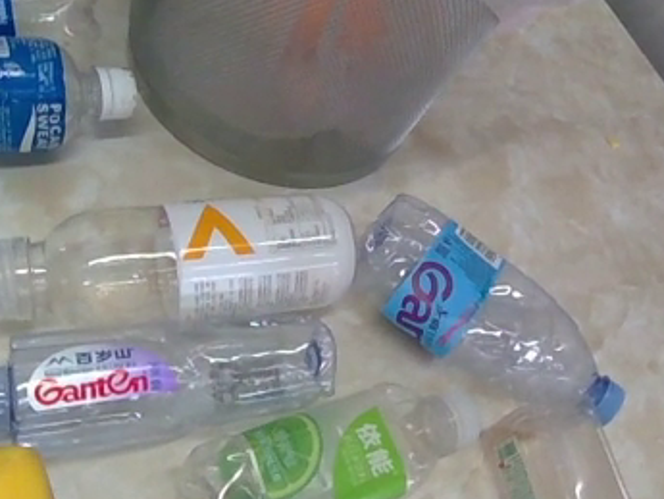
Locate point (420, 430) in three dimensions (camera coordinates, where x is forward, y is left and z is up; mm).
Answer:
(412, -49, -98)

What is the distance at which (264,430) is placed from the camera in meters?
0.373

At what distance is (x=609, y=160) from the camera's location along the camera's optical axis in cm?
66.0

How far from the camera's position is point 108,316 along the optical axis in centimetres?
40.5

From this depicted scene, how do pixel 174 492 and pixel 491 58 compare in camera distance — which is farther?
pixel 491 58

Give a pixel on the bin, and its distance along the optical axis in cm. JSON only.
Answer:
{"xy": [303, 35], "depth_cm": 39.9}

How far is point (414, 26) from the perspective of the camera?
15.41 inches

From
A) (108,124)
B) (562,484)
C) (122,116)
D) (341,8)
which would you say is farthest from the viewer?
(108,124)

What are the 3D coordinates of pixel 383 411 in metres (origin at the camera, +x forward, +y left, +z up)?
(0.399, -0.028, -0.084)

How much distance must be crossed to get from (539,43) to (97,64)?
0.419 meters

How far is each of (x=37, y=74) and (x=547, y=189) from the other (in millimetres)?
387

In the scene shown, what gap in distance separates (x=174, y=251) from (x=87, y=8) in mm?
190

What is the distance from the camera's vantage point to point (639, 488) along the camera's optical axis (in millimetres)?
490

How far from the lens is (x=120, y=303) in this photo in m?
0.401

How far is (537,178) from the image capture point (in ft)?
2.009

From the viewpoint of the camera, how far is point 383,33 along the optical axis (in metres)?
0.394

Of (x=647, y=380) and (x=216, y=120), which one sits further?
(x=647, y=380)

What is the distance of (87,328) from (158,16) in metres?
0.189
